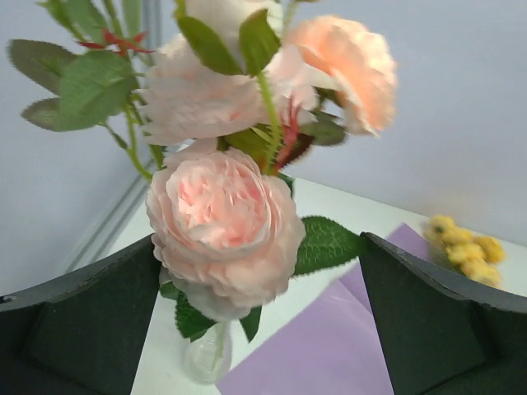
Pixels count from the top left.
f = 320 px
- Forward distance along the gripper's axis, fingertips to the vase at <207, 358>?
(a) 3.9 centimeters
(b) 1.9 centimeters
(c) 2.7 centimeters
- (a) 3.9 centimeters
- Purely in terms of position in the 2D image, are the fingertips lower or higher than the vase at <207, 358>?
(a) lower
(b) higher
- (b) higher
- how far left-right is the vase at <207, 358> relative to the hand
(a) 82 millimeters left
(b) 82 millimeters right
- (a) 82 millimeters left
